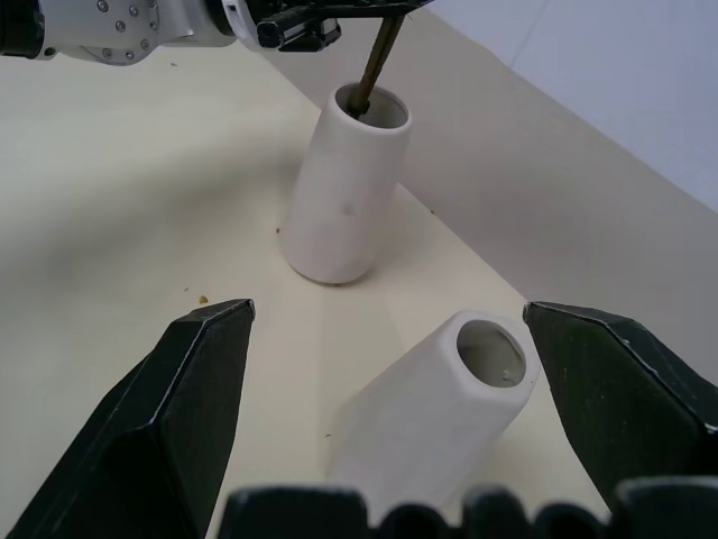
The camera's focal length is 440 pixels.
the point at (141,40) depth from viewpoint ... 254 mm
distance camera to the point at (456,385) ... 170 mm
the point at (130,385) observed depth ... 63 mm
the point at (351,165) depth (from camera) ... 279 mm
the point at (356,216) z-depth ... 315 mm
